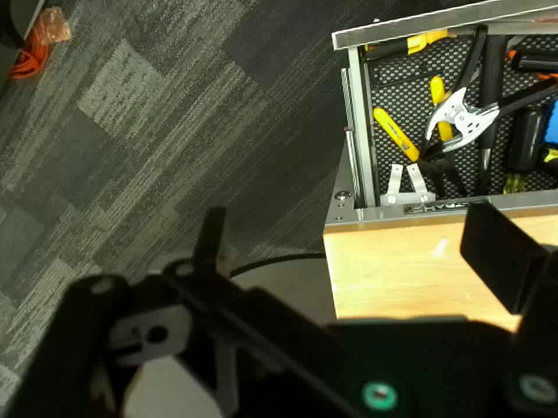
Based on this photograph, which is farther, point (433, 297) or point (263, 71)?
point (263, 71)

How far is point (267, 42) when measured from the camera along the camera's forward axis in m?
1.208

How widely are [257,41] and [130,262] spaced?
96.8 cm

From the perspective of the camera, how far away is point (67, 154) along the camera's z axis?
1.511m

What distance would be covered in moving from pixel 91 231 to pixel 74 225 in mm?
69

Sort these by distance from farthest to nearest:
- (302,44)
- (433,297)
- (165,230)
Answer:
(165,230) → (302,44) → (433,297)

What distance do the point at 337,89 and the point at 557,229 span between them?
89.4 cm

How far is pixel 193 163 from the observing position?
1428 millimetres

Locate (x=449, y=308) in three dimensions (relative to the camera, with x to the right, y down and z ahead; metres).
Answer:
(0.190, 0.111, 0.472)

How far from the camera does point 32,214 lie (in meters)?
1.652

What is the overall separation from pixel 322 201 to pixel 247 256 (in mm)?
359

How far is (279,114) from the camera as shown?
1.293 m

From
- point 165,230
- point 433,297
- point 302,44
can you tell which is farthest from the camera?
point 165,230

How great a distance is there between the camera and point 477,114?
0.461 metres

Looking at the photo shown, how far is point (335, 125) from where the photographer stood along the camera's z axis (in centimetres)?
126.9

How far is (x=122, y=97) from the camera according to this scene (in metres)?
1.378

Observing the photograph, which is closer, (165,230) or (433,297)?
(433,297)

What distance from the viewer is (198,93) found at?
1.319m

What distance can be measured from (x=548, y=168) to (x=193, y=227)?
1231mm

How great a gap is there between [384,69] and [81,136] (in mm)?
1272

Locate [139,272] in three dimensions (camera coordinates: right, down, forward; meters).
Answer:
(-0.545, 0.249, 1.679)

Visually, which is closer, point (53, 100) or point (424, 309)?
point (424, 309)

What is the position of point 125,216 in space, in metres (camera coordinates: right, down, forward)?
(-0.562, 0.026, 1.572)
